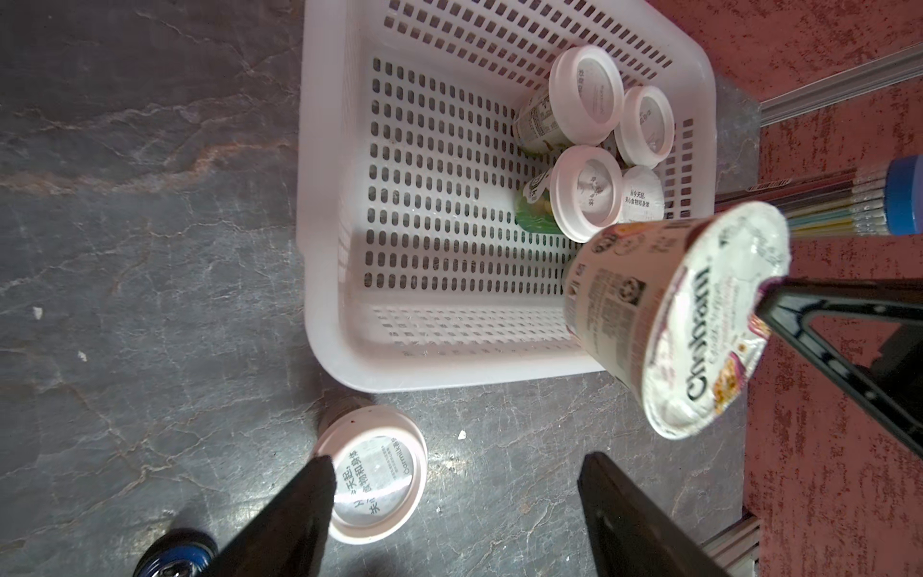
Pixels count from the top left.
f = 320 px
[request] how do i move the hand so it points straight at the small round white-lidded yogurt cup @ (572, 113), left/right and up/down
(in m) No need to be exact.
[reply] right by 0.09 m, up by 0.09 m
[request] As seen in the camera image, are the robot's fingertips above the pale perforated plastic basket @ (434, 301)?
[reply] no
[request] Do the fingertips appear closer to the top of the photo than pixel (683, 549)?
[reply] yes
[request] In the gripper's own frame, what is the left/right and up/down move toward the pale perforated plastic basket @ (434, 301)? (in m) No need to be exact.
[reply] left by 0.02 m, down by 0.05 m
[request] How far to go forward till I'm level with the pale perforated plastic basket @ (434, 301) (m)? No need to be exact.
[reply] about 0.18 m
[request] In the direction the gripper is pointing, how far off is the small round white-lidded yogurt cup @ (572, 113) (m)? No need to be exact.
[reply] about 0.22 m
